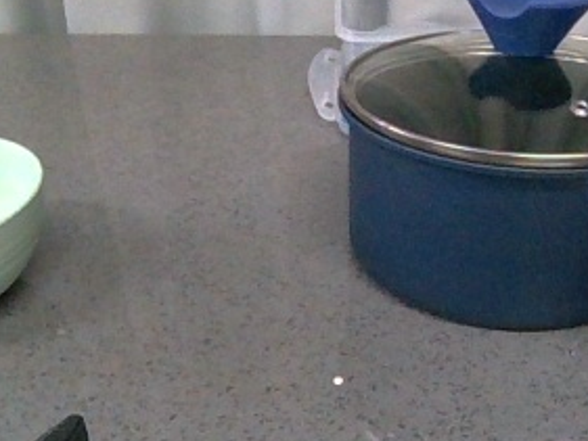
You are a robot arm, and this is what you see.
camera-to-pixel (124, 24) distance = 0.808 m
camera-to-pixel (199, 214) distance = 0.484 m
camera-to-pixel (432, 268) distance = 0.371 m
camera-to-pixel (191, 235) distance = 0.464 m
